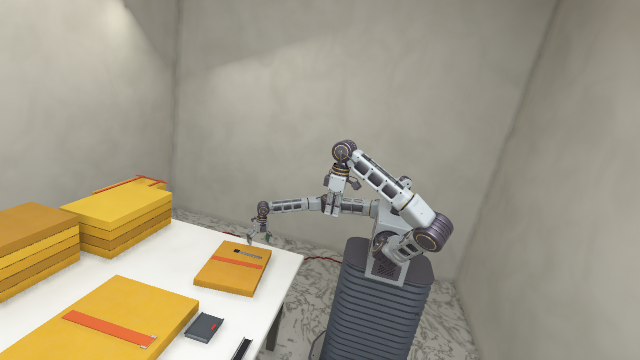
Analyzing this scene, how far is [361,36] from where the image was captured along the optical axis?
114.77 inches

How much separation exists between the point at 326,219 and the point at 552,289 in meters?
2.096

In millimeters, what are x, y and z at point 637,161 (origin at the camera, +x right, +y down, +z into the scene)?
(1433, -84, 1432)

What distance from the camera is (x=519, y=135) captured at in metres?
2.685

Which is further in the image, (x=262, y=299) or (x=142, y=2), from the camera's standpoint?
(x=142, y=2)

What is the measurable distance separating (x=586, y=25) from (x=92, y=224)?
125.55 inches

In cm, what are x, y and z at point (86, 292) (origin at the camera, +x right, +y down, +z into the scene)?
(-102.5, 49.4, 139.2)

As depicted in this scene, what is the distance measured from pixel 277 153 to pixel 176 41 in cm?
154.5

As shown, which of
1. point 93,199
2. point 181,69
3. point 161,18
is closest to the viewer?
point 93,199

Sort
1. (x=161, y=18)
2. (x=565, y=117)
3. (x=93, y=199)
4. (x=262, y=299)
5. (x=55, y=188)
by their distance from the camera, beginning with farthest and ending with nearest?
(x=161, y=18) → (x=55, y=188) → (x=565, y=117) → (x=93, y=199) → (x=262, y=299)

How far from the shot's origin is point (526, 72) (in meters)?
2.726

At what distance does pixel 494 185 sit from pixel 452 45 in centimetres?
132.6

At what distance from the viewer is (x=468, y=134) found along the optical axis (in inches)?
116.17

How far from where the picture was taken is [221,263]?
1702 mm

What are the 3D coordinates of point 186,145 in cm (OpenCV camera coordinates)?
(-150.7, -38.9, 358.1)

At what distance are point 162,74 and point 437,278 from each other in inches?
139.62

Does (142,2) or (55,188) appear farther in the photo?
(142,2)

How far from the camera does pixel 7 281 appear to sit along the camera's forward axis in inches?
49.61

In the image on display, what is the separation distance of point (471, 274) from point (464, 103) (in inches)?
62.68

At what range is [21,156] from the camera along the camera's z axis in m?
2.089

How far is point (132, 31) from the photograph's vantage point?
2713 mm

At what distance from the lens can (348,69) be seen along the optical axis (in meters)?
3.014
